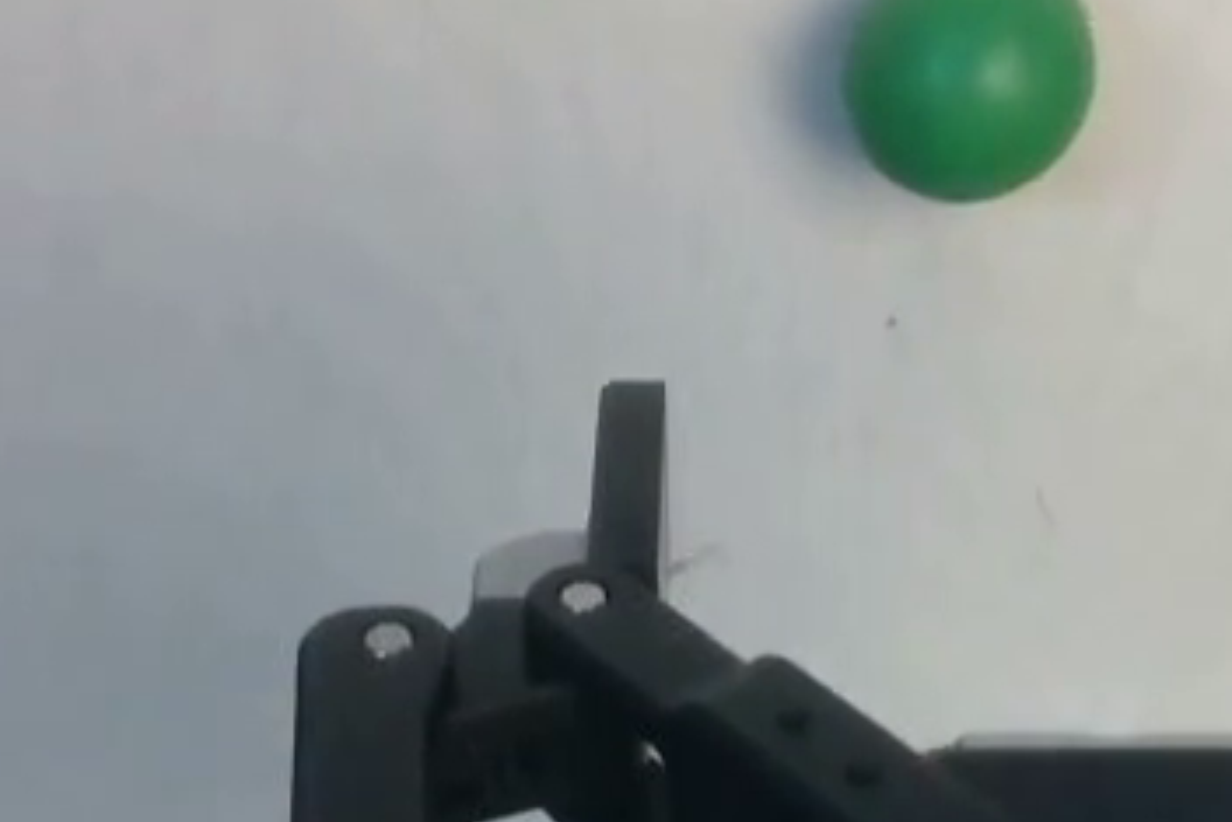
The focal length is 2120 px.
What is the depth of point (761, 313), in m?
0.43
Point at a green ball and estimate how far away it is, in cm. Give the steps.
Pixel: (971, 68)
Endpoints: (841, 69), (1093, 69)
Size in pixels = 1093 - 841 = 252 px
True size: about 4.4 cm
Distance from the camera = focal length * true size / size in pixels = 2120 * 4.4 / 252 = 37.0 cm
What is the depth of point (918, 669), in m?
0.48
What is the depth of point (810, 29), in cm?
39.6
